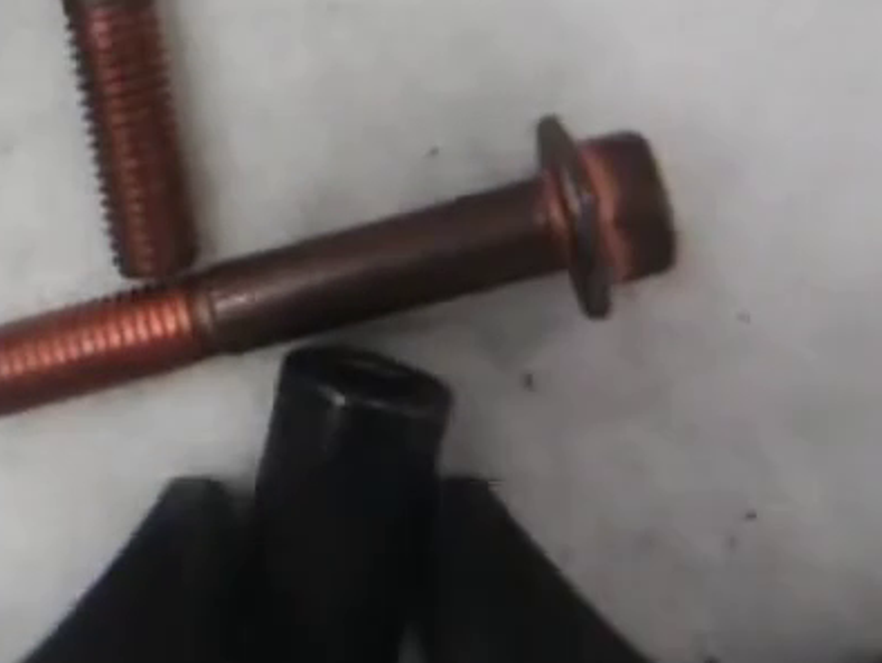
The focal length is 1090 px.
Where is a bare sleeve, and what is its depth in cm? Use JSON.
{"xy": [350, 437], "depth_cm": 10.2}
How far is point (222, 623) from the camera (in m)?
0.11
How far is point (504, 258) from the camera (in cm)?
10.6
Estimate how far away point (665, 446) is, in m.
0.12
